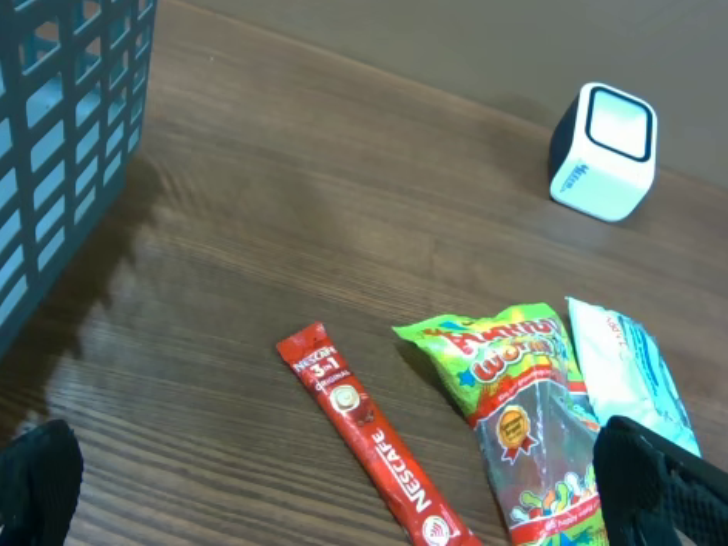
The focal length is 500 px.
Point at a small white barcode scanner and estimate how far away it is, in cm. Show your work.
Pixel: (605, 138)
Opposite edges: (582, 210), (628, 94)
Span in the image = sqrt((628 - 582)**2 + (210 - 94)**2) = 125 px
Physical span ~ 13.5 cm
Distance from the camera = focal length * physical span / span in the image = 500 * 13.5 / 125 = 54.0 cm
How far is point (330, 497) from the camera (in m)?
0.268
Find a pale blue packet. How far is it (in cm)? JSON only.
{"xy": [633, 390], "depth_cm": 33.5}
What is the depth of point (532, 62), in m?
0.588
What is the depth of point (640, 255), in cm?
49.9
